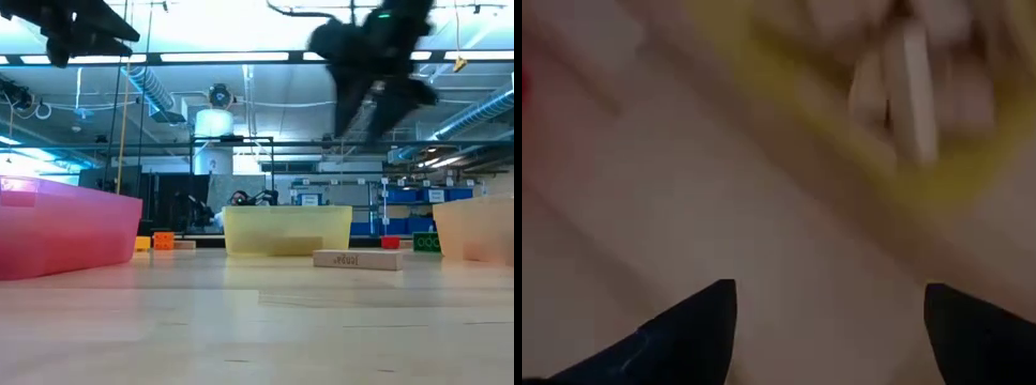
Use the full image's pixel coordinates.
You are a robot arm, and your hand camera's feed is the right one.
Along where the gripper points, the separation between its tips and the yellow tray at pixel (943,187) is 14.9 centimeters.
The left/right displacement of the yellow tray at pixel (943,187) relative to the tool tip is 8.0 centimeters right.
